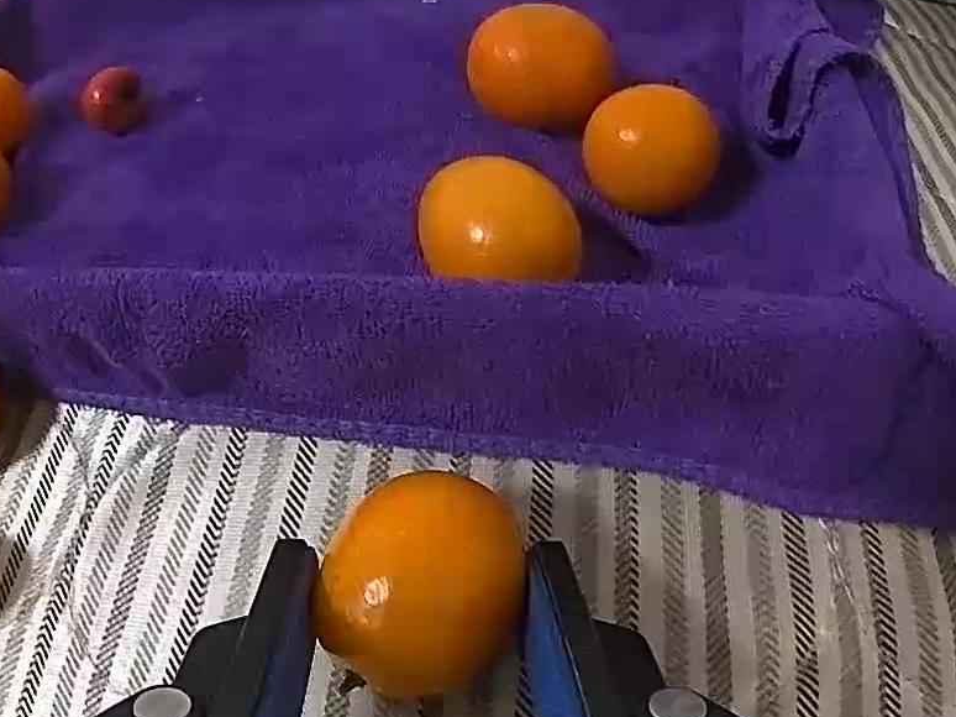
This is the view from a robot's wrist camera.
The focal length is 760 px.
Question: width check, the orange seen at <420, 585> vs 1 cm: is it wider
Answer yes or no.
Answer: yes

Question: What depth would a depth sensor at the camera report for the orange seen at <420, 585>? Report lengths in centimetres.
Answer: 10.1

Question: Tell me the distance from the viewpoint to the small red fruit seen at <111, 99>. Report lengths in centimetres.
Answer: 22.7

